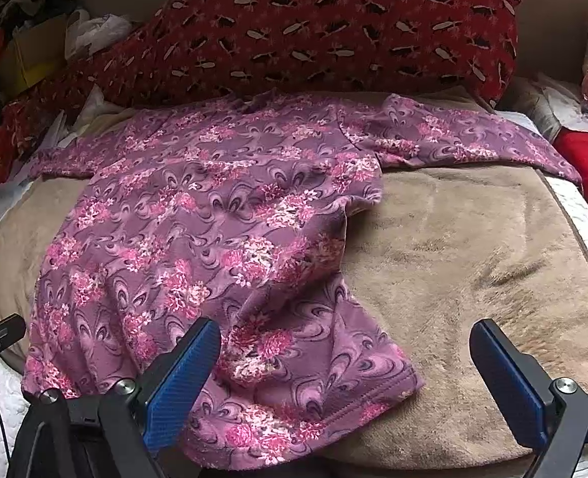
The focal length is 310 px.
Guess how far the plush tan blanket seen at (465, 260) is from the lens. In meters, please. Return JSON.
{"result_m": 0.253}
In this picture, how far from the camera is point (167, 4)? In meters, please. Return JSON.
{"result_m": 0.501}
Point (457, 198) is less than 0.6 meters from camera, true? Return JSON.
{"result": true}
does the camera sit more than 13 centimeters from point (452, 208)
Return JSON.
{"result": true}
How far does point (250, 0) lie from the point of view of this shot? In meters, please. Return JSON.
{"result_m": 0.477}
